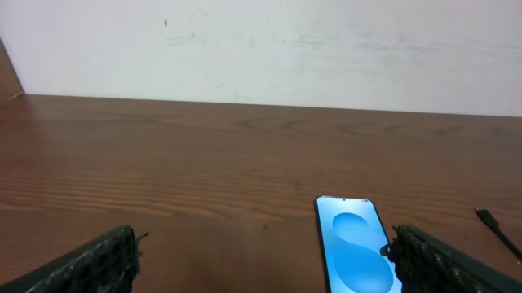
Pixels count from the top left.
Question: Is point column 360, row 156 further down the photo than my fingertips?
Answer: No.

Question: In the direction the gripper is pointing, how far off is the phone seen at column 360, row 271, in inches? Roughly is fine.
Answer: 4 in.

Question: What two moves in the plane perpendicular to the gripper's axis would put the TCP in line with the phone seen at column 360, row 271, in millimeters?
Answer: 95 mm to the right, then 151 mm down.

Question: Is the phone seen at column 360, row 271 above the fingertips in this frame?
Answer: No.

